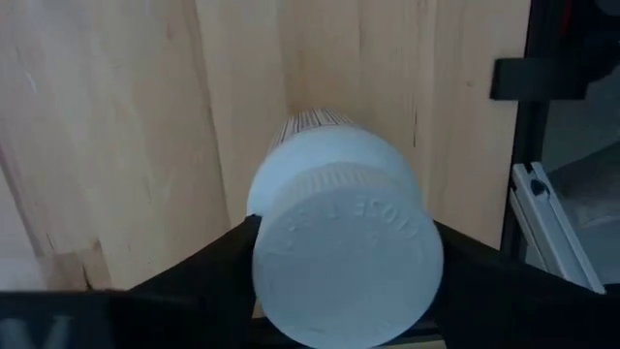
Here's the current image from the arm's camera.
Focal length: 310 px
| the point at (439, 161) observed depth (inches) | 8 |
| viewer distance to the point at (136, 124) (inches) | 8 |
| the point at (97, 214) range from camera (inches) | 8 |
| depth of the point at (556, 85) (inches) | 8 |
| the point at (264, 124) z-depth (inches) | 8 |
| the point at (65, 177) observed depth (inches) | 8 |
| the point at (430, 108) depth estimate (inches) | 8 |
